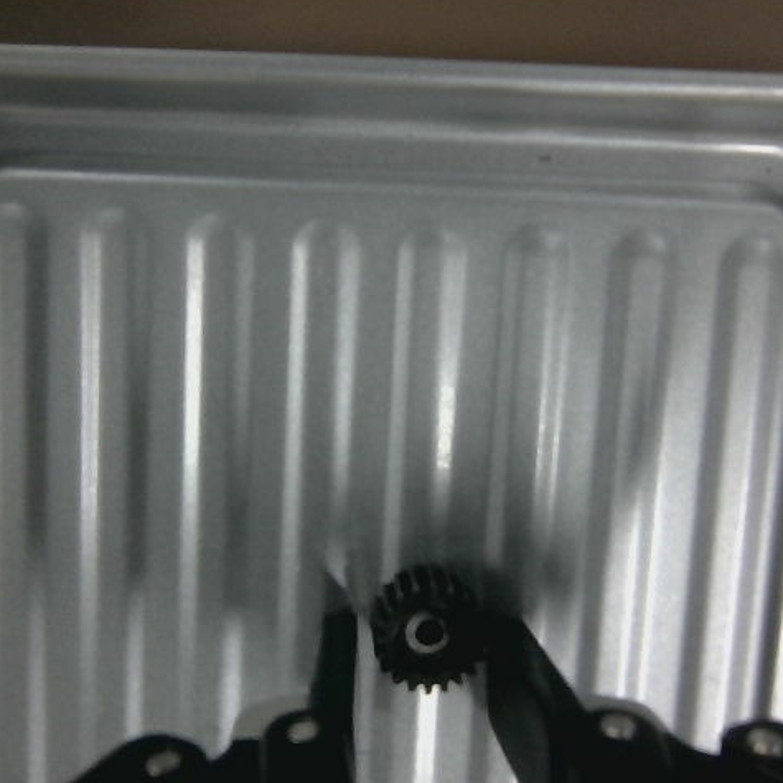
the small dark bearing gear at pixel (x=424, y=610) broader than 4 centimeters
no
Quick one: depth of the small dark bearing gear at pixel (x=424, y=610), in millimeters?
145 millimeters
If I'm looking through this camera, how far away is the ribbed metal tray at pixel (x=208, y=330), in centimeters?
14.5 centimeters
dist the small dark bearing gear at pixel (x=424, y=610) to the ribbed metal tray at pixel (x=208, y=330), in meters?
0.067 meters
